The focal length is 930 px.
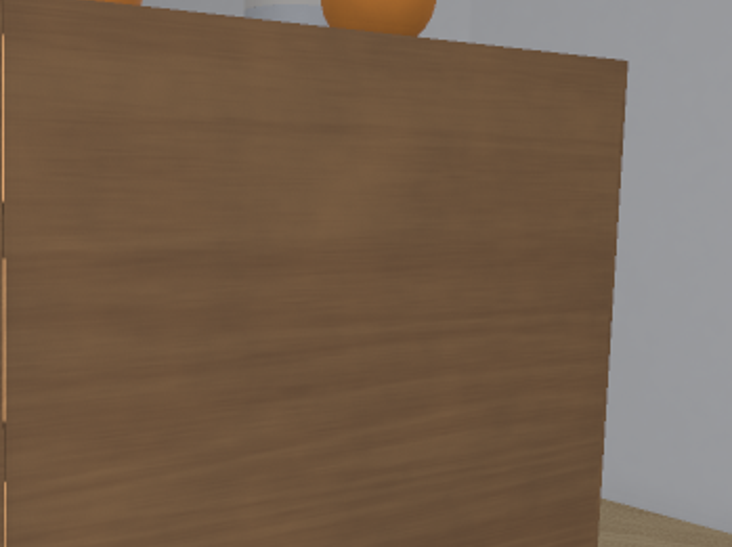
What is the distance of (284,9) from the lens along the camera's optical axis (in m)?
0.648

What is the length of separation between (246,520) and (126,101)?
22.6 centimetres

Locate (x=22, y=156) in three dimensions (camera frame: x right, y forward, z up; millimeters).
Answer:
(-153, 402, 53)

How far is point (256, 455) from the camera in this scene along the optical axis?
491 mm

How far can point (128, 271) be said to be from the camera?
0.438 m

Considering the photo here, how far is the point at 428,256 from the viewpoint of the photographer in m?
0.543

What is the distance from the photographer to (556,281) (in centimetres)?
60.5

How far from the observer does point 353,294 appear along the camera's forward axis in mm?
515

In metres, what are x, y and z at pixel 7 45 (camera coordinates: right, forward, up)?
(-0.157, 0.394, 0.100)

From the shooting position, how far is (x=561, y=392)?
618mm

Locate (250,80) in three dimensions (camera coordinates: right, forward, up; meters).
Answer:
(-0.058, 0.465, 0.097)

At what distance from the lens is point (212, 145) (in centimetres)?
45.6

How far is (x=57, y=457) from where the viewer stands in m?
0.427
